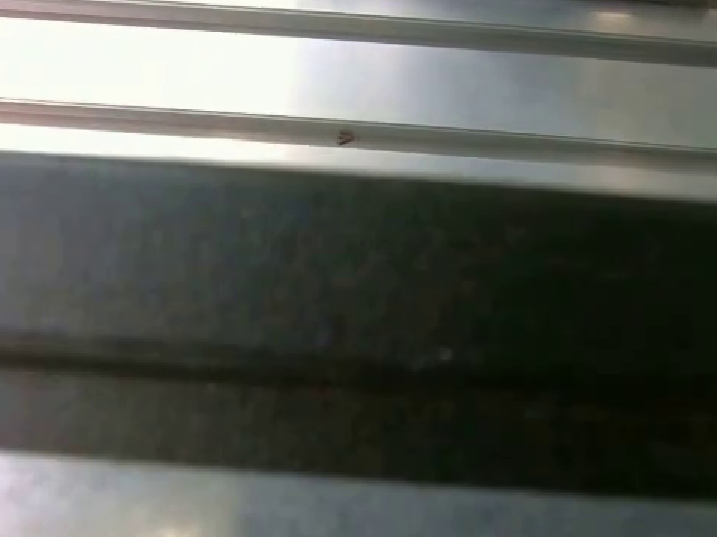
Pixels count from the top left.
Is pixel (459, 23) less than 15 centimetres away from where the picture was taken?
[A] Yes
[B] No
B
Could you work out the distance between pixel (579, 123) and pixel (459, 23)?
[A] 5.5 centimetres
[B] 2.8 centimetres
A
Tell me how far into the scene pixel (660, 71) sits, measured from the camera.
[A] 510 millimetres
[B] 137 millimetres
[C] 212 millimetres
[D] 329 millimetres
C
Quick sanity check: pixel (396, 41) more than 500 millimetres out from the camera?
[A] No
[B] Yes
A
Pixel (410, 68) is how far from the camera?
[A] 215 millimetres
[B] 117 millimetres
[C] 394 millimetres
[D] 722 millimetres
A
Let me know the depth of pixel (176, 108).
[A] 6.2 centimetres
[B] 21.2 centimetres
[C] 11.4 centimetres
B
